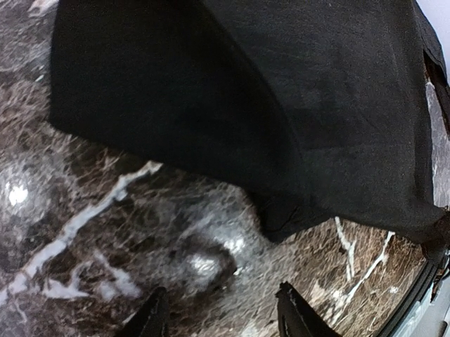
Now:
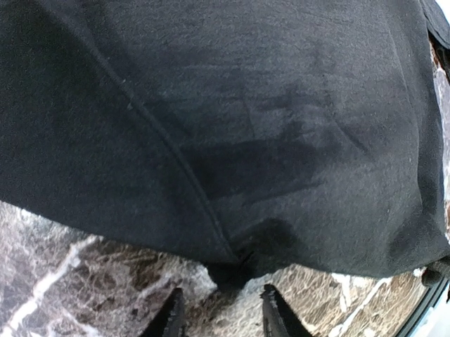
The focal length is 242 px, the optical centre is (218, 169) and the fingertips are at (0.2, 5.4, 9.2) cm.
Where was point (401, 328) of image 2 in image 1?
[393, 315]
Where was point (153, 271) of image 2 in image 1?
[197, 210]
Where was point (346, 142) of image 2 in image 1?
[364, 121]
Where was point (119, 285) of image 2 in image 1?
[162, 223]
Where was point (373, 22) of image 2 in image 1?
[378, 36]
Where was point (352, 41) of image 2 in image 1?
[362, 48]
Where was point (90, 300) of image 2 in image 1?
[128, 238]
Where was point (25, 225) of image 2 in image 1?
[72, 153]
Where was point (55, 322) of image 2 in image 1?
[82, 266]
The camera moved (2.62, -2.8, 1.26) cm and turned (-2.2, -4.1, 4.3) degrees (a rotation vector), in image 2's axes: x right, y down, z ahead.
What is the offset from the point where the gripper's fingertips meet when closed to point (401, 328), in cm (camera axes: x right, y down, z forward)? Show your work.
In image 1: (393, 315)
Lens distortion: too large to triangulate
Depth by eye: about 16.9 cm
Right of the camera: about 19.9 cm
Down from the camera: about 17.3 cm
From the fingertips = (right, down, depth) - fingertips = (19.9, 17.3, 16.9) - (0.2, 5.4, 9.2) = (19.7, 11.9, 7.7) cm
Between the fingers? no
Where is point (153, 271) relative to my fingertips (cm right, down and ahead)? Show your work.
In image 1: (197, 210)
Lens distortion: too large to triangulate
Depth by eye: about 9.1 cm
Right of the camera: about -2.7 cm
Down from the camera: about 4.2 cm
From the fingertips = (right, down, depth) - fingertips = (-2.7, 4.2, 9.1) - (0.2, 5.4, 9.2) = (-2.9, -1.2, -0.1) cm
Between the fingers? maybe
